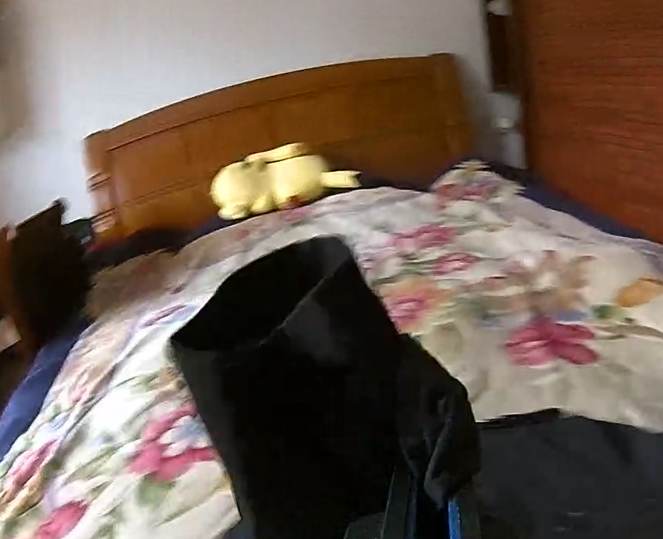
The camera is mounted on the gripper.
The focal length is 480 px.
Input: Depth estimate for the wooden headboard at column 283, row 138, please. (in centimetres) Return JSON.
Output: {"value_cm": 164.8}
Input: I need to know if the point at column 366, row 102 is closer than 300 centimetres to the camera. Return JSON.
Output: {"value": true}
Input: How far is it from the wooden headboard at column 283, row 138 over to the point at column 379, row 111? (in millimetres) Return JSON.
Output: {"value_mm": 352}
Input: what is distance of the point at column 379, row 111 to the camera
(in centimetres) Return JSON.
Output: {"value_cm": 167.4}
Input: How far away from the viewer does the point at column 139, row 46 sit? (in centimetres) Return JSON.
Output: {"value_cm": 155.5}
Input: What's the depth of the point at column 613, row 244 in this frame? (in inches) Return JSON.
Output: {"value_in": 29.4}
